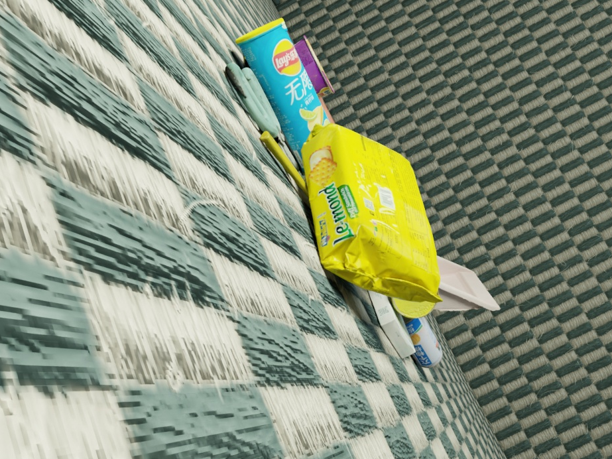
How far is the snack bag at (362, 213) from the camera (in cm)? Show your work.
Edges: (353, 131), (386, 296)
True size across the line of sight ≈ 20.8 cm
Apparent size = √((386 - 353)² + (296 - 131)²) = 168 px
Focal length ≈ 610 px
Depth = focal length × true size / apparent size = 610 × 20.8 / 168 = 75.5 cm
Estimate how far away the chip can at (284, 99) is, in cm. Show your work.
Edges: (236, 38), (299, 163)
True size across the line of sight ≈ 19.8 cm
Apparent size = √((299 - 236)² + (163 - 38)²) = 140 px
Depth = focal length × true size / apparent size = 610 × 19.8 / 140 = 86.3 cm
